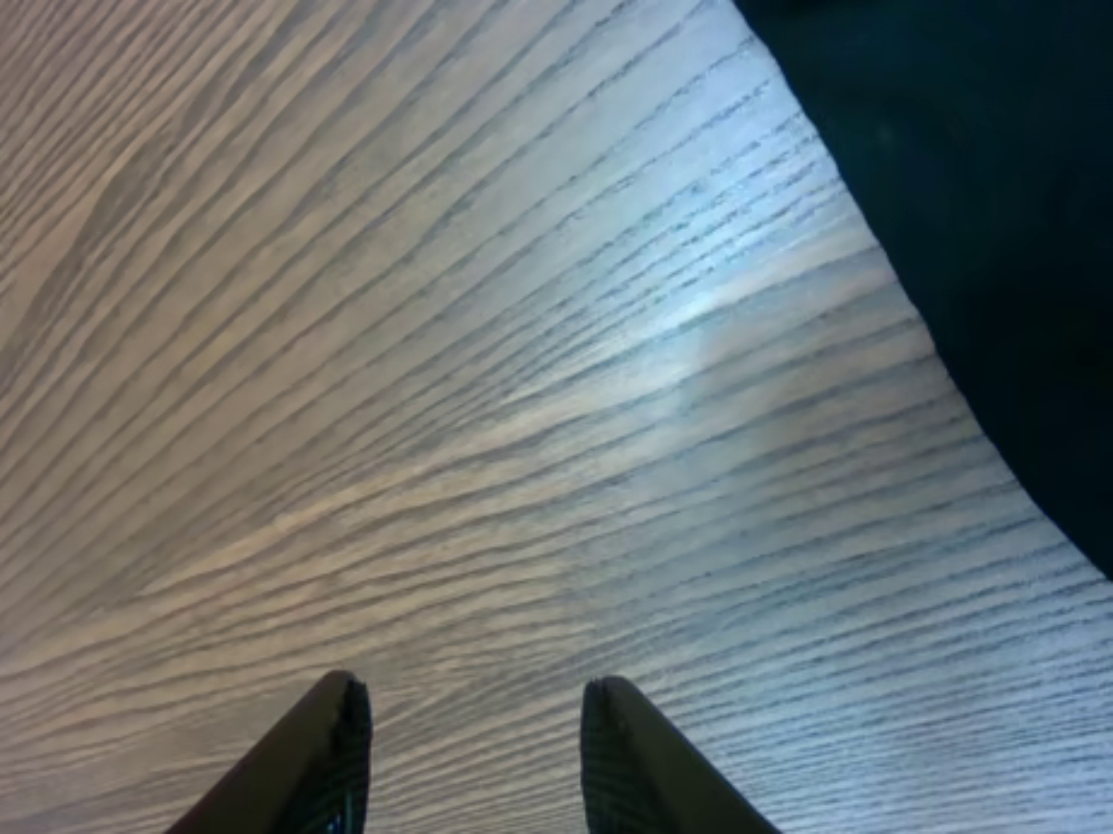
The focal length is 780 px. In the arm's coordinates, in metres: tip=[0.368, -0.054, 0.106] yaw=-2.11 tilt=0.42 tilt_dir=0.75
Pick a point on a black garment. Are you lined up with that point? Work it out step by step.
Black garment: pixel (1058, 242)
Spot straight below the gripper: (656, 440)
Offset right in the picture ≈ 0.070 m
Offset up in the picture ≈ 0.052 m
Picture right, in the arm's axes = (cos(yaw), sin(yaw)) = (cos(-2.11), sin(-2.11)) = (-0.513, -0.858)
Picture up, in the arm's axes = (-sin(yaw), cos(yaw)) = (0.858, -0.513)
Move = offset right · picture right + offset up · picture up = 0.070 · (-0.513, -0.858) + 0.052 · (0.858, -0.513) = (0.009, -0.087) m
Goal = tip + move = (0.368, -0.054) + (0.009, -0.087) = (0.377, -0.141) m
Length of the move = √(0.009² + (-0.087)²) = 0.087 m
Lined up (within 0.02 m)? 0.087 ≥ 0.02, so no
